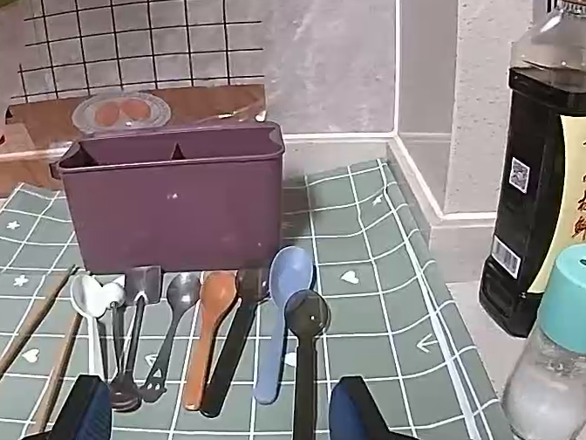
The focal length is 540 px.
Keeping the salt shaker visible while masking the wooden spoon at (x=220, y=288), from which side of the image should a card slide in: right or left? -> left
If you stood facing the lens, would the wooden spoon at (x=220, y=288) be on your right compared to the salt shaker? -> yes
For someone facing the lens head-on, which arm, left or right, could reach the purple utensil holder at (x=190, y=197) without crossing their body? -> right
In the horizontal range covered by the blue spoon at (x=292, y=268) and the soy sauce bottle at (x=568, y=72), is the blue spoon at (x=292, y=268) at the right or left end? -> left
With only the camera's flash lighting them and equally reflective surfaces, which should I tell someone will look dimmer, the salt shaker or the blue spoon at (x=292, y=268)? -> the blue spoon
